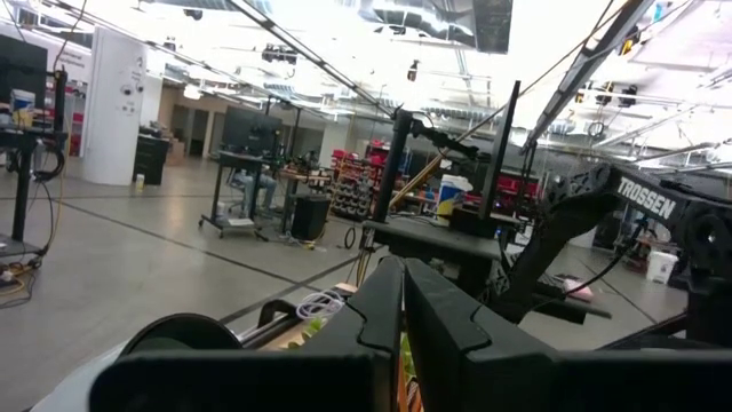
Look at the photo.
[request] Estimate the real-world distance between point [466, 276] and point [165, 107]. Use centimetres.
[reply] 543.0 centimetres
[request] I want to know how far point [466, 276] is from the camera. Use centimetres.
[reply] 108.6 centimetres
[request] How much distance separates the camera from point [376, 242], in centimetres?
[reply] 122.3 centimetres
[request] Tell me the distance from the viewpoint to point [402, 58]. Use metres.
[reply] 4.796 metres
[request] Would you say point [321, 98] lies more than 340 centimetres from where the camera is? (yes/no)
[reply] yes
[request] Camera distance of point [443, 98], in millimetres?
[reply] 4857 millimetres
